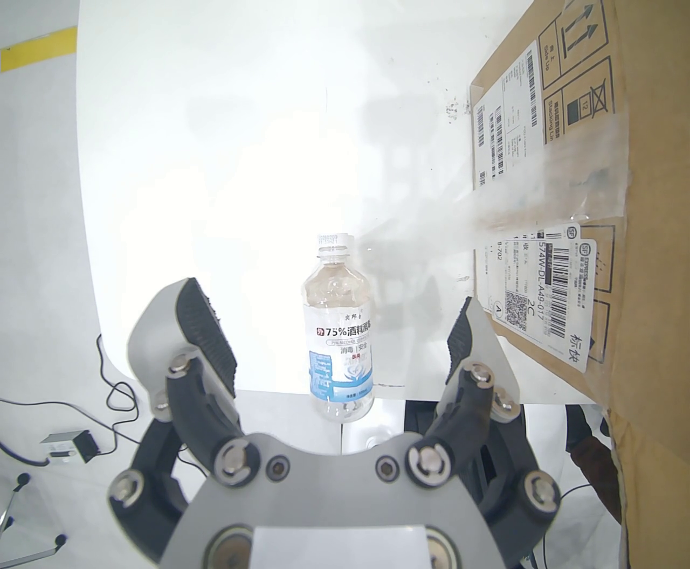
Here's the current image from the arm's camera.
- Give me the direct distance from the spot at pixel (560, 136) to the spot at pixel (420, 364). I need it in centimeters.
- 23.9 cm
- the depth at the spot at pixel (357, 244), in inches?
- 10.8 in
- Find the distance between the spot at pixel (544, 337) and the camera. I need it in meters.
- 0.166 m
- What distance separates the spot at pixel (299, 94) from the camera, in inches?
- 9.8 in
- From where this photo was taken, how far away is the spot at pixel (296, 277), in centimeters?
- 28.4 cm
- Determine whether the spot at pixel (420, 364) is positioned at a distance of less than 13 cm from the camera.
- no
